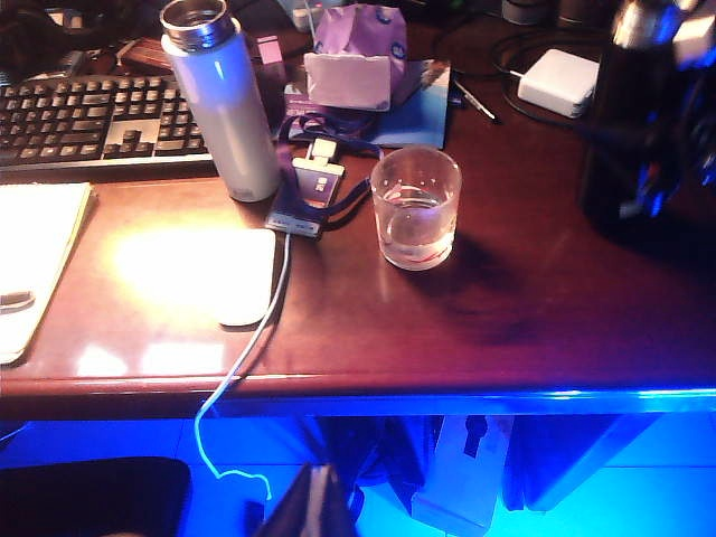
For alignment with the cup seen at (416, 184), what lateral step should the arm take, in millimeters? Return JSON. Count right as positive.
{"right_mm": 53}
Forward gap along the tool axis between gripper tips and the cup seen at (416, 184), in millimeters? Return JSON.
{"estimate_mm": 403}
